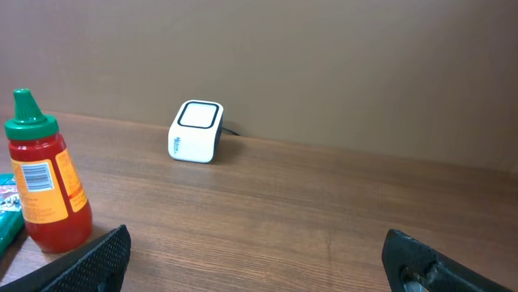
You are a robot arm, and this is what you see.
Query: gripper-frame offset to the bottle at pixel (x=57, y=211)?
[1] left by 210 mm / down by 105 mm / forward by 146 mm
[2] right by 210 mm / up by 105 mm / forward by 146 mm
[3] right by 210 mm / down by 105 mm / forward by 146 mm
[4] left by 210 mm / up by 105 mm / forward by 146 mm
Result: 1
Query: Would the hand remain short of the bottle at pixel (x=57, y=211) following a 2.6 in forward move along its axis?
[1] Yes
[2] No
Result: 1
